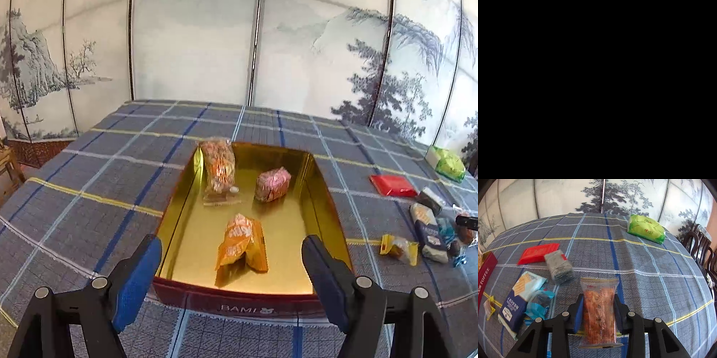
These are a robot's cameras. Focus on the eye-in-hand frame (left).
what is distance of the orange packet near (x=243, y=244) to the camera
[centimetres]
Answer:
20.2 cm.
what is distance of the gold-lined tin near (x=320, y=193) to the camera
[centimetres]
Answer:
27.7 cm.
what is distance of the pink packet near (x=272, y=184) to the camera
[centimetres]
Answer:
28.9 cm.
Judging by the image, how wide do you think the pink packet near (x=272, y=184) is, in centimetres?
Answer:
5.3 cm.
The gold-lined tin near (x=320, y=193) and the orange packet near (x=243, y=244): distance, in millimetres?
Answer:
136 mm.
